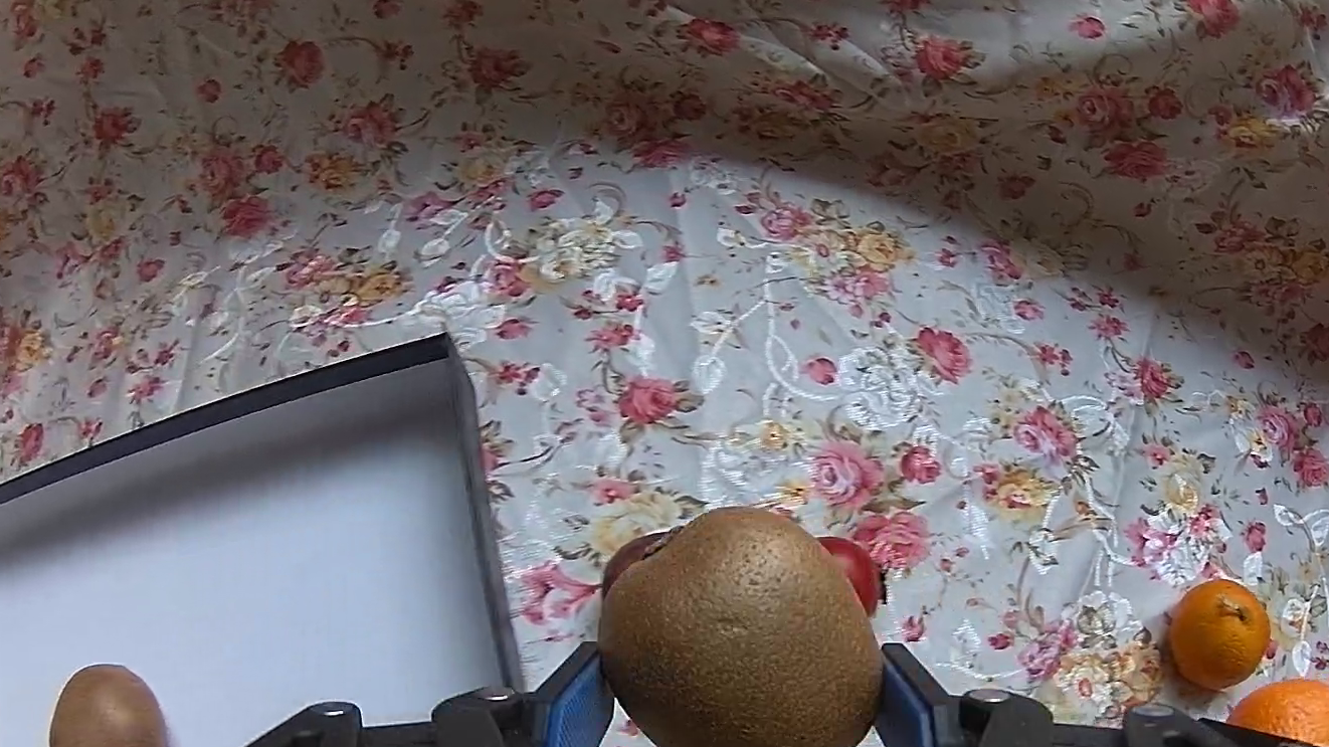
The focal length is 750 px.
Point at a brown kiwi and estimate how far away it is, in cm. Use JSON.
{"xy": [738, 643], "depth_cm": 12.2}
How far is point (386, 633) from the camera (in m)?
0.238
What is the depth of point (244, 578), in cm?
23.9
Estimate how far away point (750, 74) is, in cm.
31.8
